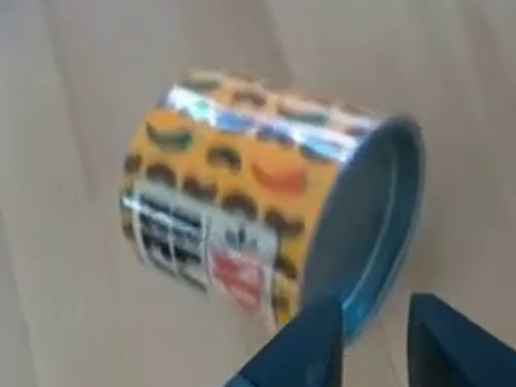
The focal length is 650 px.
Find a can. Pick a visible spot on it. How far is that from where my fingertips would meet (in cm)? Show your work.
Where the fingertips would meet: at (371, 322), depth ≈ 11.0 cm
Can: at (272, 173), depth ≈ 14.6 cm
Ahead = object depth - fingertip depth = 14.6 - 11.0 = 3.6 cm
Right of the fingertips ≈ -1.9 cm
Down from the fingertips ≈ -2.7 cm
Total distance = sqrt(ahead^2 + right^2 + down^2) = sqrt(3.6^2 + (-1.9)^2 + (-2.7)^2) = 4.9 cm
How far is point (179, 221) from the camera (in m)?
0.155
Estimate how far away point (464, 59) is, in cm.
19.3
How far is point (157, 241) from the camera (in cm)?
16.2
